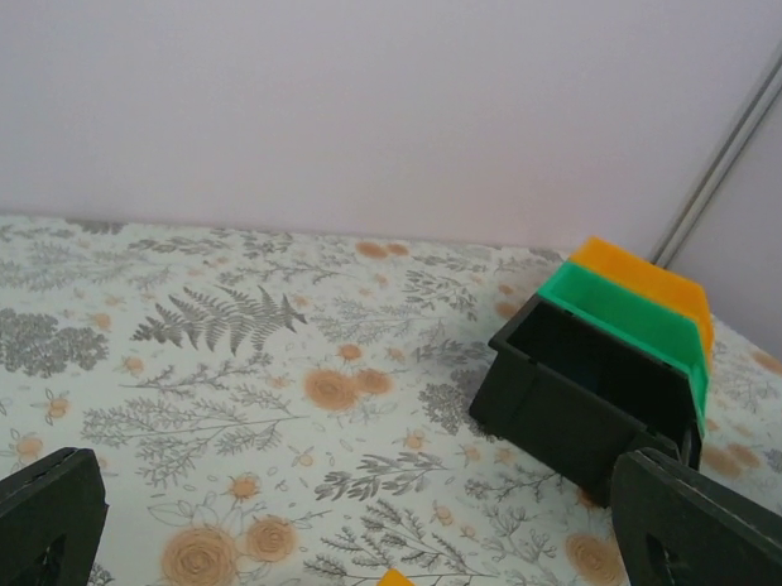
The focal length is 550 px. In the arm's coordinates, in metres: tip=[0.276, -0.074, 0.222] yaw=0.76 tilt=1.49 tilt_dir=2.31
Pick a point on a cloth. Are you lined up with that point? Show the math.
Cloth: pixel (355, 472)
Spot straight below the gripper: below the image
Offset right in the image ≈ 0.054 m
Offset up in the image ≈ 0.197 m
Image right, in the arm's axes = (cos(yaw), sin(yaw)) = (cos(0.76), sin(0.76)) = (0.725, 0.689)
Image up, in the arm's axes = (-sin(yaw), cos(yaw)) = (-0.689, 0.725)
Move = offset right × image right + offset up × image up = 0.054 × (0.725, 0.689) + 0.197 × (-0.689, 0.725) = (-0.097, 0.180) m
Goal = tip + move = (0.276, -0.074) + (-0.097, 0.180) = (0.179, 0.106) m
Distance to move = √((-0.097)² + 0.180²) = 0.204 m
Lined up (within 0.02 m)? 0.204 ≥ 0.02, so no
